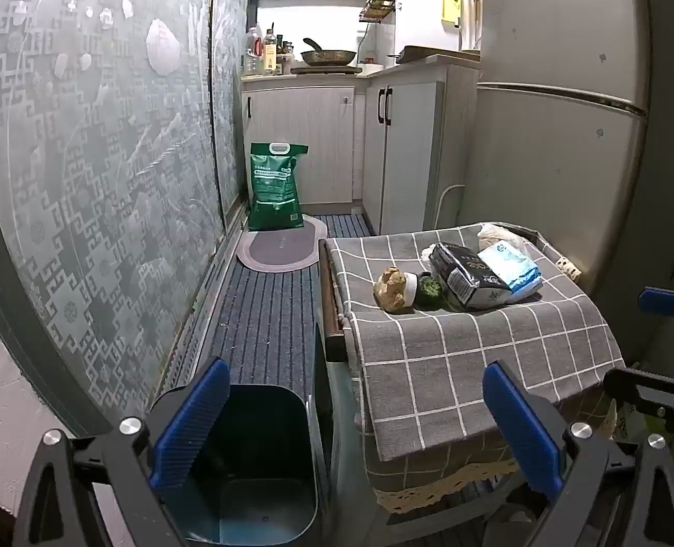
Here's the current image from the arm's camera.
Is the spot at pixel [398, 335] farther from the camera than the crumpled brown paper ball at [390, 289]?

Nope.

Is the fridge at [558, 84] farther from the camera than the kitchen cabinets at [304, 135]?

Nope.

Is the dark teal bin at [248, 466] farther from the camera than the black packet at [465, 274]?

Yep.

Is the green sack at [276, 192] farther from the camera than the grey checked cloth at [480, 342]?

Yep.

